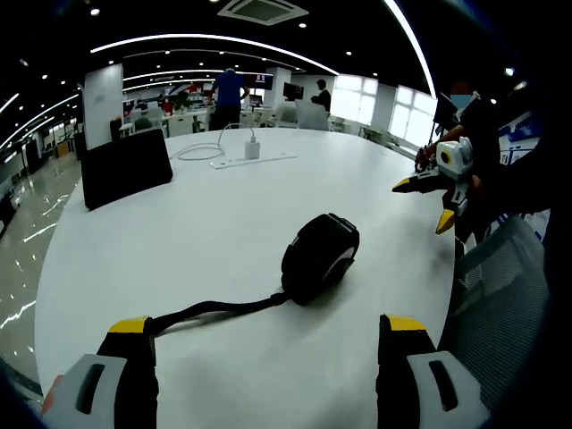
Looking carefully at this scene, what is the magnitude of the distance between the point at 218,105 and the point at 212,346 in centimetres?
324.3

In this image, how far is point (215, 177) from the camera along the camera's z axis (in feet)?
1.40

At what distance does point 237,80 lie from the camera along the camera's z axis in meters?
2.36

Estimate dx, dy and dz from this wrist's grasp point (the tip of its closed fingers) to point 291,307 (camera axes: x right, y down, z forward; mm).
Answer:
(15, 28, 73)

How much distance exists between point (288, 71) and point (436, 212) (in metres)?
7.29

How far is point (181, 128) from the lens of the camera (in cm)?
269.0

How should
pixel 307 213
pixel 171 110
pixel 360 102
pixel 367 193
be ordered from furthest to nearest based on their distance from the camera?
pixel 360 102 → pixel 171 110 → pixel 367 193 → pixel 307 213

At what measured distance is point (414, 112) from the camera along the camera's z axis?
340.5 centimetres

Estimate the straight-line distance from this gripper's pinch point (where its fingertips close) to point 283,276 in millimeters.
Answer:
76

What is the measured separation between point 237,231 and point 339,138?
4.113ft

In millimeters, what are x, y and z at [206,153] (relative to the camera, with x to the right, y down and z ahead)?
(-230, -251, 587)

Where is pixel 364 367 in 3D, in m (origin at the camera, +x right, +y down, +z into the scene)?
(0.089, 0.139, 0.133)

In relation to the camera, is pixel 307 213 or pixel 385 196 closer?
pixel 307 213

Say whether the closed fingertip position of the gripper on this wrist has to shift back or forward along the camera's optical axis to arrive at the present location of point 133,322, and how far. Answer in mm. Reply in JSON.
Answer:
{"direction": "back", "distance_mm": 47}

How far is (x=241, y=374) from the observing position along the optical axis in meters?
0.13

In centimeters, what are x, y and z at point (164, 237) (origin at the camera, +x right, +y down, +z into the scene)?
(-16.3, 1.6, 24.9)

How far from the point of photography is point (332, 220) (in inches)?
6.84

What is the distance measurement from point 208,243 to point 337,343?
204mm

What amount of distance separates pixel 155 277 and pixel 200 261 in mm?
62

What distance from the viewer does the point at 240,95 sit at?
260.3 cm

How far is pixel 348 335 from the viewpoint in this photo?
16.4cm

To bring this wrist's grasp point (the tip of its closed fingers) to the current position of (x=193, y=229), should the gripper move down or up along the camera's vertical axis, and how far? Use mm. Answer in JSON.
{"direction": "up", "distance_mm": 55}

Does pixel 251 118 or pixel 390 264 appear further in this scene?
pixel 251 118

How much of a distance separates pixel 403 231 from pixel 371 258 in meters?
0.15

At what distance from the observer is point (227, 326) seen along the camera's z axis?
16.3 centimetres

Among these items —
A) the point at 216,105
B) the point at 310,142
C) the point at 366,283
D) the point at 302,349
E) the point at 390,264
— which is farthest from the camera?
the point at 216,105

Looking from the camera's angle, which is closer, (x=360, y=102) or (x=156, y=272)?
(x=156, y=272)
